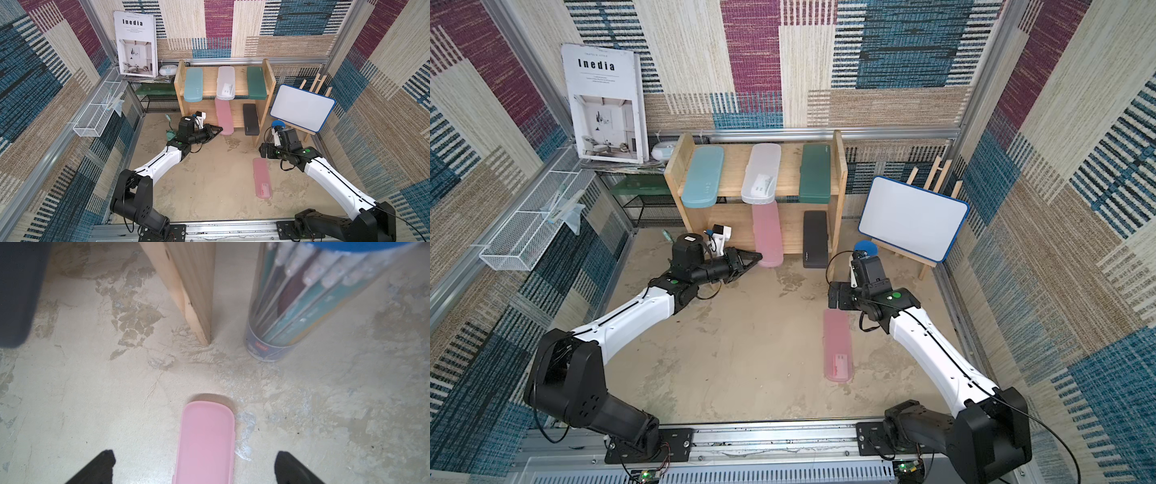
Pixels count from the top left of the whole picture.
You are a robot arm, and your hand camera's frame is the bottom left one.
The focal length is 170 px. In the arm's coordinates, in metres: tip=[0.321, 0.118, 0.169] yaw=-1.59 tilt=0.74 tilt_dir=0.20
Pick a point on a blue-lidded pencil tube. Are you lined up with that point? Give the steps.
Blue-lidded pencil tube: at (309, 294)
Going straight down, the gripper lands at: (217, 433)
Error right in the picture ≈ 0.064 m
Error up in the picture ≈ 0.082 m
Picture right, in the arm's axes = (cos(yaw), sin(yaw)) = (cos(-1.59), sin(-1.59)) = (-0.019, -1.000)
Picture up, in the arm's axes = (-sin(yaw), cos(yaw)) = (1.000, -0.019)
Move = error right × picture right + error up × picture up = 0.064 × (-0.019, -1.000) + 0.082 × (1.000, -0.019) = (0.081, -0.066) m
Goal = tip + move = (0.321, 0.118) + (0.081, -0.066) = (0.402, 0.052) m
Length of the move = √(0.081² + (-0.066)²) = 0.104 m
Lined up (within 0.02 m)? 0.104 ≥ 0.02, so no
